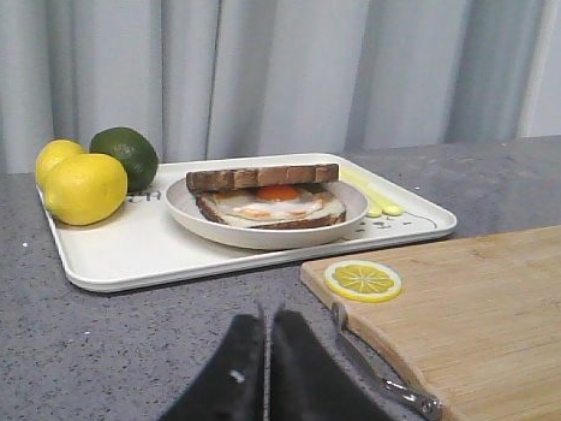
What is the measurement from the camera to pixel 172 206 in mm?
521

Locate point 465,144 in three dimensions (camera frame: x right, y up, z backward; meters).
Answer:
(0.288, 0.102, -0.930)

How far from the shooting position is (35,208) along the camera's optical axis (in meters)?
0.58

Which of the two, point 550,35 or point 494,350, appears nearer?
point 494,350

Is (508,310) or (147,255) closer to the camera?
(508,310)

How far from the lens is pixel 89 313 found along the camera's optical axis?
413 millimetres

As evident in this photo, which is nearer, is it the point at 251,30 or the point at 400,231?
the point at 400,231

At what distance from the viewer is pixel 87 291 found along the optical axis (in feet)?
1.45

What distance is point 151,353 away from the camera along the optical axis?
376mm

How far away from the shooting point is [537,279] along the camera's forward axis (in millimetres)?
478

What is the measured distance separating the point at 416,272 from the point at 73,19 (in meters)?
0.49

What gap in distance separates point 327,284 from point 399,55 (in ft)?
1.81

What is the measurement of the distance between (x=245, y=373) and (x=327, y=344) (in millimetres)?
314

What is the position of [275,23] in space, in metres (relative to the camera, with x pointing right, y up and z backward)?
(-0.007, 0.257, -0.813)

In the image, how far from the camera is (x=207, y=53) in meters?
0.73

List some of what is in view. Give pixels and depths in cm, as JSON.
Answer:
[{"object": "tray", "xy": [121, 259], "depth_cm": 49.0}]

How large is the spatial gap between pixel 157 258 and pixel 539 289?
307mm

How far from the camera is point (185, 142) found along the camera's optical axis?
30.07 inches
